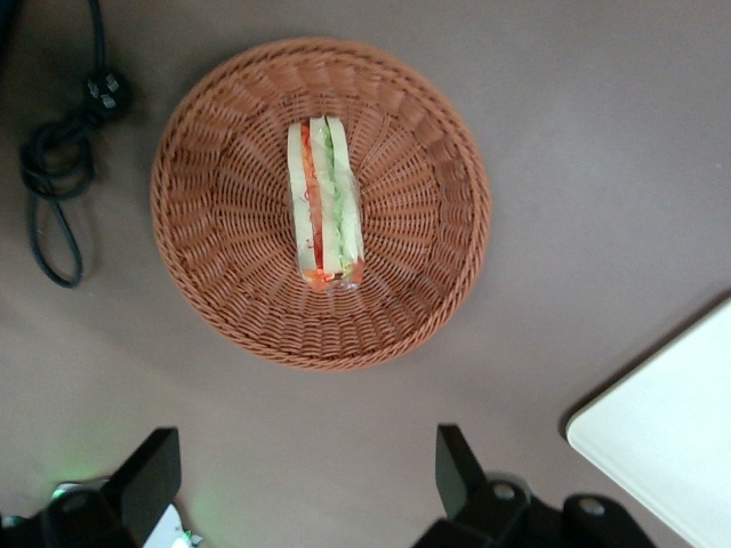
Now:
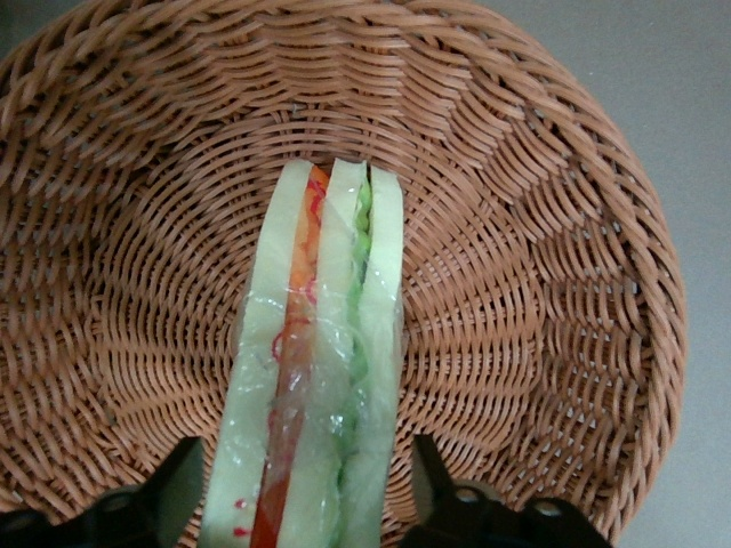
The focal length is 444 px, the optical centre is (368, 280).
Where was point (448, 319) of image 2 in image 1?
[386, 186]
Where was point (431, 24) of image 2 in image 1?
[330, 57]
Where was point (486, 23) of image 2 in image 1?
[351, 50]
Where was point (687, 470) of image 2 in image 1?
[533, 231]
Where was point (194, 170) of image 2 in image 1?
[246, 149]
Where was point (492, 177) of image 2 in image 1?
[384, 110]
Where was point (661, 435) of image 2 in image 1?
[485, 205]
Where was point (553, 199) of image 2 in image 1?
[411, 113]
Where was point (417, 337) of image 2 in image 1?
[375, 199]
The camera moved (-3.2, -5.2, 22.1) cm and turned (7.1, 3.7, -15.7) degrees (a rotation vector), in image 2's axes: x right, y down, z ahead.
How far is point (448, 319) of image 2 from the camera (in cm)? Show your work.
In image 1: (386, 186)
Lens distortion: small
With the camera's turn undone = (386, 186) rotated by (-7.1, -3.7, 15.7) degrees = (374, 246)
Shift in x = 374 - 448 = -74 px
Pixels from centre = 374 - 368 = 6 px
Depth = (focal length * move right - pixels from centre * move ahead) / shift = (444 * (-3.2) - 6 * 22.1) / (-74) = (-1420.8 - 132.6) / (-74) = -1553.4 / (-74) = 21.0 cm
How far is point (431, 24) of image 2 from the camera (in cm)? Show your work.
In image 1: (330, 57)
Lens distortion: small
With the camera's turn undone = (330, 57) rotated by (-7.1, -3.7, 15.7) degrees = (356, 115)
Shift in y = 115 - 24 = 91 px
Pixels from centre = 115 - 280 = -165 px
Depth = (focal length * move down - pixels from centre * move ahead) / shift = (444 * (-5.2) - (-165) * 22.1) / 91 = (-2308.8 - (-3646.5)) / 91 = 1337.7 / 91 = 14.7 cm
